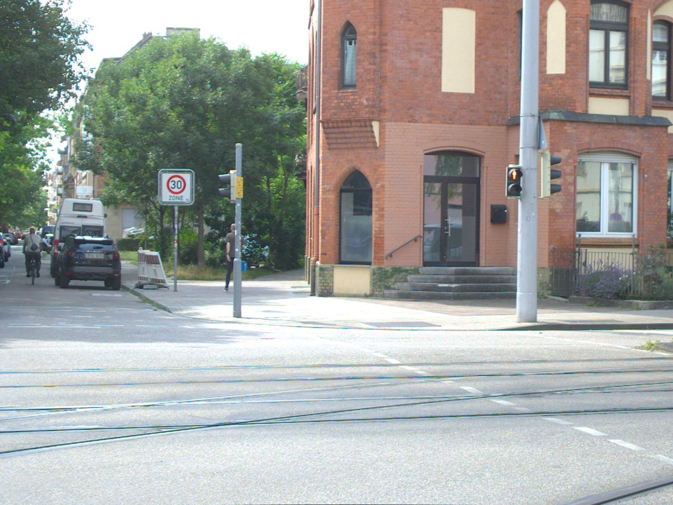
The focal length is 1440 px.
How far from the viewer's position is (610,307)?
3122 centimetres

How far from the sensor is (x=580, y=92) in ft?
112

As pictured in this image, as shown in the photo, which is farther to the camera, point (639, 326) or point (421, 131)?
point (421, 131)

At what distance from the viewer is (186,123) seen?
5499 cm

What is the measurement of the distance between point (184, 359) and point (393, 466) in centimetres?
802

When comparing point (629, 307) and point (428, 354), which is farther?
point (629, 307)

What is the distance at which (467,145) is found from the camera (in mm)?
35157

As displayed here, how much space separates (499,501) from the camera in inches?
326

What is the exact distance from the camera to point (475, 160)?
40476 mm

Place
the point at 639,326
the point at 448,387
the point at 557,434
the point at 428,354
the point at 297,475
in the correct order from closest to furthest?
the point at 297,475
the point at 557,434
the point at 448,387
the point at 428,354
the point at 639,326

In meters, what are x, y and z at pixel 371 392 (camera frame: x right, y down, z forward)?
(0.34, 1.36, 14.14)

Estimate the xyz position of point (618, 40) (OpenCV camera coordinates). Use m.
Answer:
(6.79, -5.06, 34.67)

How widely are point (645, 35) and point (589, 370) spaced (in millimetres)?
19572

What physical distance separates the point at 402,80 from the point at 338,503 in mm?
27020

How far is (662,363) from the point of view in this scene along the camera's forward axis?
1792 cm

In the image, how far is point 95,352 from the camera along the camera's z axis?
17928mm

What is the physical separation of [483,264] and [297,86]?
3080 cm

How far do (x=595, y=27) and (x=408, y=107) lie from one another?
4.81 metres

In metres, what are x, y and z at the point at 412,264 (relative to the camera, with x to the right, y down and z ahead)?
(1.82, 0.30, 34.66)

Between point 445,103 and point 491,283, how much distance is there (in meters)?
4.50

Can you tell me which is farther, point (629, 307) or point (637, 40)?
point (637, 40)

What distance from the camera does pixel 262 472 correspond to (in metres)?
9.02

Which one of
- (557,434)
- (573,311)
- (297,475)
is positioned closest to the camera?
(297,475)
